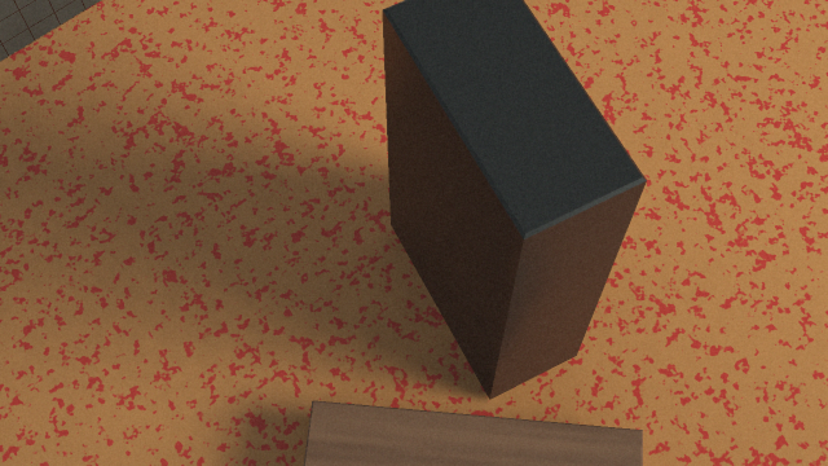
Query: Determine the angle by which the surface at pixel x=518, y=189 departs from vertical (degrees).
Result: Roughly 90 degrees.
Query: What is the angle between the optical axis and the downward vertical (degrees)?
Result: Roughly 25 degrees.
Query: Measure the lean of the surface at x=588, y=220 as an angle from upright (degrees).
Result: Roughly 0 degrees.
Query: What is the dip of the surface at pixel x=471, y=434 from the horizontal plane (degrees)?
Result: Roughly 0 degrees.
